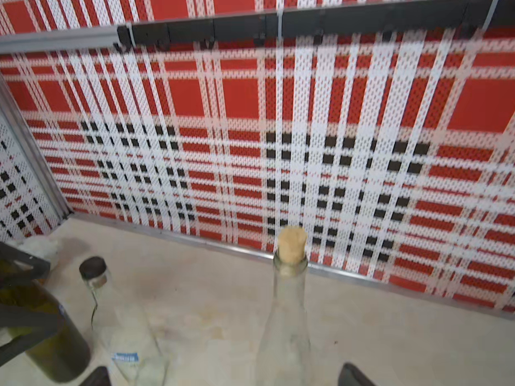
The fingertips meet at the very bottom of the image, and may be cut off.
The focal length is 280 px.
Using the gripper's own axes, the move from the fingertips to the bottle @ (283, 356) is 6.6 centimetres to the right, 16.5 centimetres down and 14.9 centimetres forward.
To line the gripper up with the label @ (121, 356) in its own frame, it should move 14.3 centimetres to the left and 24.7 centimetres down.
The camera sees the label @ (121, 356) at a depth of 39.9 centimetres.
